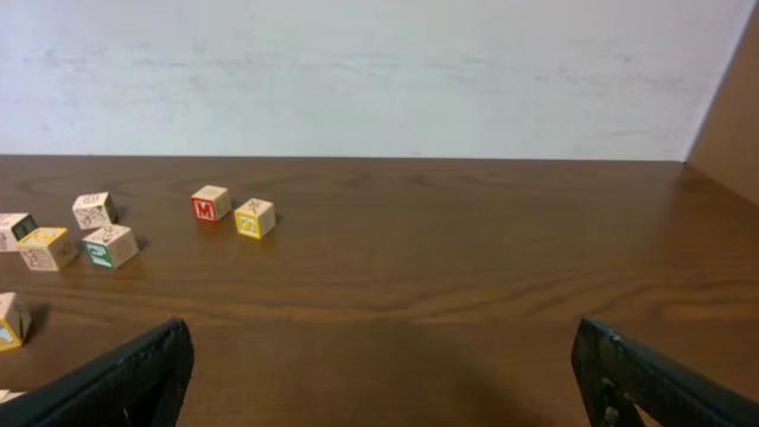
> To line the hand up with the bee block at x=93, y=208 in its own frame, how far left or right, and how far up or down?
Left 12.0 in / down 3.7 in.
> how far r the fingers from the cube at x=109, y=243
14.2 in.
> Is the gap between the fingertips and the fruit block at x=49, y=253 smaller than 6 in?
No.
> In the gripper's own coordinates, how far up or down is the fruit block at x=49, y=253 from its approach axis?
Down 4.4 in.
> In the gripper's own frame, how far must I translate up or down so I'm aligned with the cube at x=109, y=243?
Down 4.1 in.
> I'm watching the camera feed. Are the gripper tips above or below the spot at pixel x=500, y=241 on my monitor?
Below.
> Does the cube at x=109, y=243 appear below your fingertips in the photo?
No.
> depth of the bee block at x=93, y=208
16.1 in.
